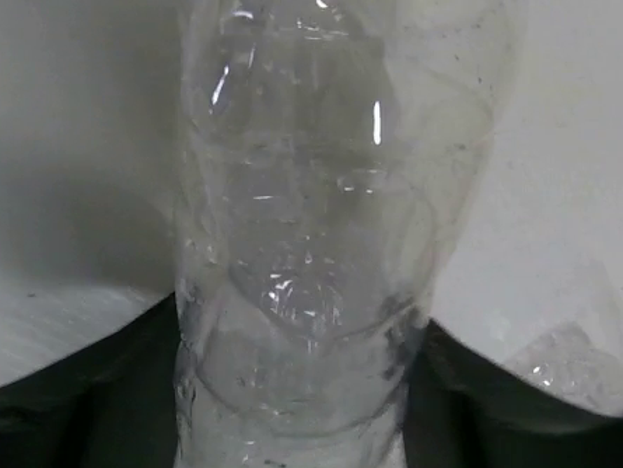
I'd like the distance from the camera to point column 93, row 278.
13.9cm

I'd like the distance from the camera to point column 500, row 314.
21.2cm

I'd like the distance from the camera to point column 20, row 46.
10.7cm

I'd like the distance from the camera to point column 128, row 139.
12.4cm

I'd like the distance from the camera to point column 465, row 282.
19.4cm

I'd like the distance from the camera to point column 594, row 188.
19.2cm

